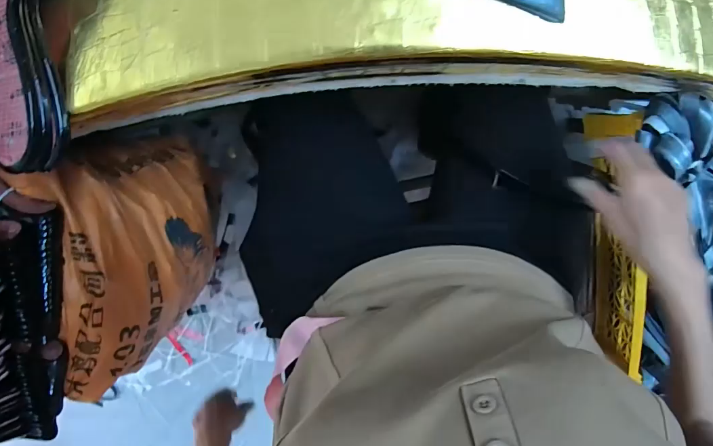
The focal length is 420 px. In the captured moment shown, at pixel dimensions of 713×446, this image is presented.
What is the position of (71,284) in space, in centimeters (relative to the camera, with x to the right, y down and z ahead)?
(-37.7, 7.0, 45.4)

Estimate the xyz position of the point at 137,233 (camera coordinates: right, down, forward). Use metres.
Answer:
(-0.316, 0.009, 0.544)

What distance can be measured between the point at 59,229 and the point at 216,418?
323 mm

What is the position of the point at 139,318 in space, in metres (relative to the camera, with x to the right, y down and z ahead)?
(-0.322, 0.133, 0.545)

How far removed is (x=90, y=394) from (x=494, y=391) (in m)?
0.618

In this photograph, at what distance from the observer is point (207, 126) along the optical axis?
976mm

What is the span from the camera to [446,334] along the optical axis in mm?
252

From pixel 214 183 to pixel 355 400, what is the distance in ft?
2.910

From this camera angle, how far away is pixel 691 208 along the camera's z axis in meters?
0.477

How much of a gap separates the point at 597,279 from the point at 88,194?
72.7cm

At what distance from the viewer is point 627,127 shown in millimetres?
406

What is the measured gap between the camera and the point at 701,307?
0.794ft

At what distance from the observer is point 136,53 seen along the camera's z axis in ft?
0.818

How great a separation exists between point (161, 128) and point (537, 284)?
3.152 feet

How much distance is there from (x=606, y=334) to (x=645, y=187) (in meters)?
0.371

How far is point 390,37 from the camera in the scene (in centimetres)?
24.7

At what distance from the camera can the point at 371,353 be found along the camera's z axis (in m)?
0.259

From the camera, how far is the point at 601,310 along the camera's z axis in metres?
0.547
